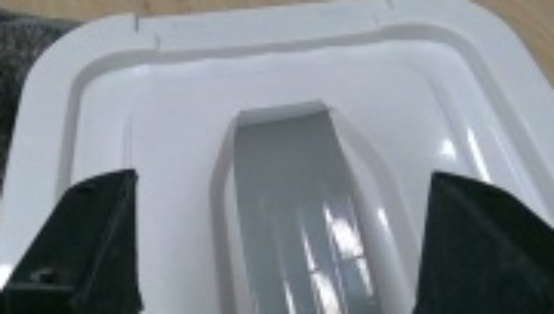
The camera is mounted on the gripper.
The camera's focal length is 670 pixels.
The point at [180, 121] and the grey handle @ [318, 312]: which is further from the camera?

I'd go with the point at [180, 121].

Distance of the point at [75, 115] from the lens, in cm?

Around 22 cm.

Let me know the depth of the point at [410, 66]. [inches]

I'd estimate 10 in.

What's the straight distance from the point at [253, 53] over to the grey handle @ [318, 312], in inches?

Roughly 5 in.

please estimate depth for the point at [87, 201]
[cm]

Its depth is about 9 cm.

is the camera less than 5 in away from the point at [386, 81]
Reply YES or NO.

NO

